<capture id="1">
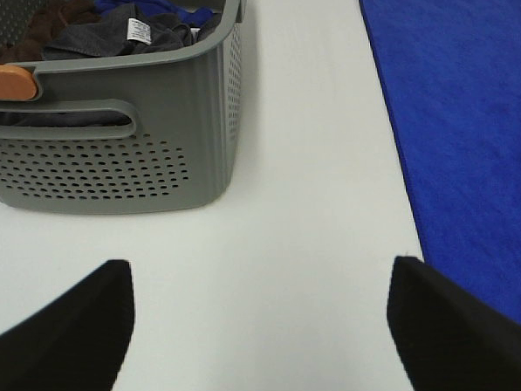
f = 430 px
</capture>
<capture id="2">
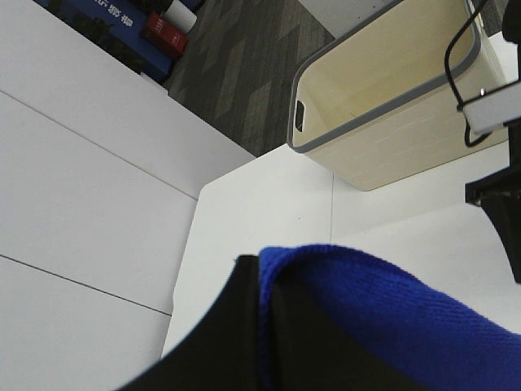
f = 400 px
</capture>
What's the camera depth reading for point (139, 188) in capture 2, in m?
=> Approximately 1.286 meters
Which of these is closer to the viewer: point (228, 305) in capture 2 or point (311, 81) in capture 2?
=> Point (228, 305) in capture 2
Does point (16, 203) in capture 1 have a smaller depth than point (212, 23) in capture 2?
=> Yes
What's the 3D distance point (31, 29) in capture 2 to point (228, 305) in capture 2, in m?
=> Approximately 1.411 meters
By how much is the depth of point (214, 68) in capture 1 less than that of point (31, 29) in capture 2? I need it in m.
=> 0.942 meters
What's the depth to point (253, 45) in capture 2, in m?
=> Approximately 3.727 meters
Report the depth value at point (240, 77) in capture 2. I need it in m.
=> Approximately 3.616 meters
